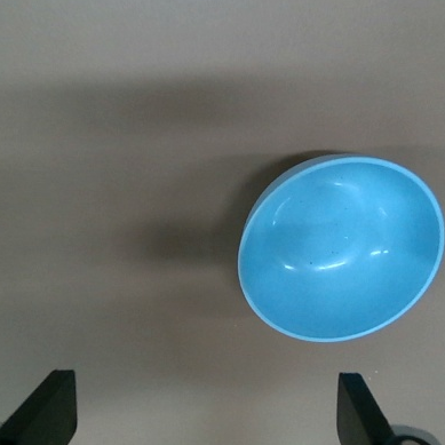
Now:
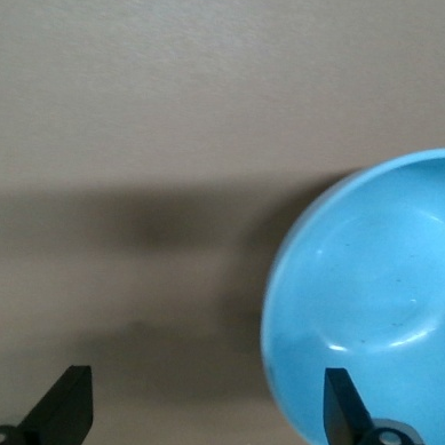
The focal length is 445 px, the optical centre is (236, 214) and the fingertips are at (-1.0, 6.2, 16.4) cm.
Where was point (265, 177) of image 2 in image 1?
[245, 156]
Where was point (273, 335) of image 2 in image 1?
[245, 261]
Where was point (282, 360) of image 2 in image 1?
[251, 275]
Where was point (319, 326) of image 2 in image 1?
[280, 253]
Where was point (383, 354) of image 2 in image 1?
[324, 271]
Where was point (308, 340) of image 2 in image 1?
[271, 262]
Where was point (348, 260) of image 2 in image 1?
[301, 211]
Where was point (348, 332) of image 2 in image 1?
[300, 257]
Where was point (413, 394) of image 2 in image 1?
[340, 294]
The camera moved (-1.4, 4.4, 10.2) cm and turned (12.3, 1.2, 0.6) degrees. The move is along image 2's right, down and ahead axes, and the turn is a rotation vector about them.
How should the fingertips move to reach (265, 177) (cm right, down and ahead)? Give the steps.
Match in image 1: (245, 156)
Lens distortion: small
With the camera's turn undone = (245, 156) rotated by (-12.3, -1.2, -0.6) degrees = (236, 252)
Disparity in y = 252 − 177 = 75 px
Pixels from centre = 252 − 214 = 38 px
Depth = (focal length × move down − pixels from centre × move ahead) / disparity = (445 × 4.4 − 38 × 10.2) / 75 = (1958 − 387.6) / 75 = 1570.4 / 75 = 20.9 cm
Right of the camera = (x − centre x) × depth / focal length = (265 − 236) × 20.9 / 445 = 1.4 cm
Down from the camera = (y − centre y) × depth / focal length = (177 − 214) × 20.9 / 445 = -1.7 cm
From the fingertips = (right, down, depth) − fingertips = (1.4, -1.7, 20.9) − (-1.0, 6.2, 16.4) = (2.4, -7.9, 4.5) cm
Would the fingertips close on that exact spot? no
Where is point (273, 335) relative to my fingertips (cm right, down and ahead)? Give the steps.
Match in image 1: (245, 261)
Lens distortion: small, but the parallax is too slight for a reliable depth
Depth by eye ≈ 17.0 cm
Right of the camera = (x − centre x) × depth / focal length = (273 − 236) × 17.0 / 445 = 1.4 cm
Down from the camera = (y − centre y) × depth / focal length = (335 − 214) × 17.0 / 445 = 4.6 cm
From the fingertips = (right, down, depth) − fingertips = (1.4, 4.6, 17.0) − (-1.0, 6.2, 16.4) = (2.4, -1.6, 0.6) cm
Would the fingertips close on that exact spot? maybe
